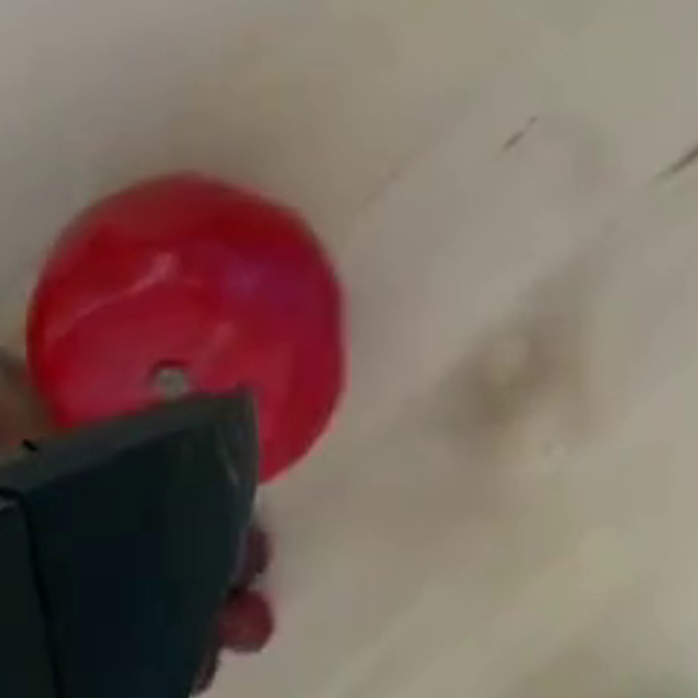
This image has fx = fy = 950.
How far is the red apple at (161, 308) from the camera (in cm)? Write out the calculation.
Actual size ~ 6.5 cm
Endpoints: (39, 276), (346, 358)
Size in the image = sqrt((346 - 39)**2 + (358 - 276)**2) = 318 px
Depth = focal length * actual size / size in the image = 950 * 6.5 / 318 = 19.4 cm
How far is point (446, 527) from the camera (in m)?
0.268
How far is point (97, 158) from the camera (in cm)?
22.3
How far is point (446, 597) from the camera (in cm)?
27.4
